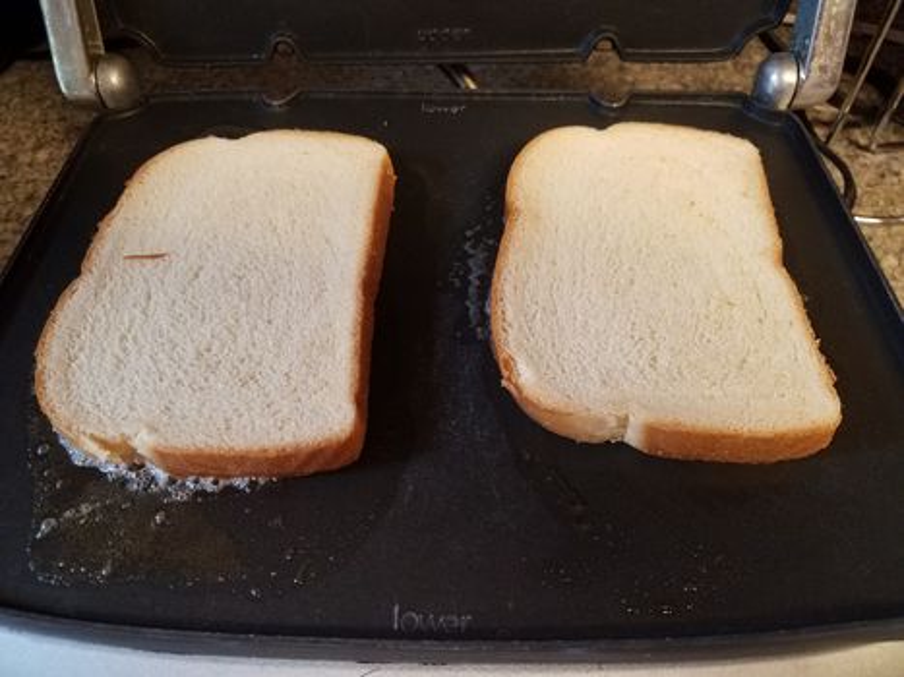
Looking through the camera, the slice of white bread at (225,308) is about 40.0 cm away.
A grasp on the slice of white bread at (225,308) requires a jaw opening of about 10.4 cm.
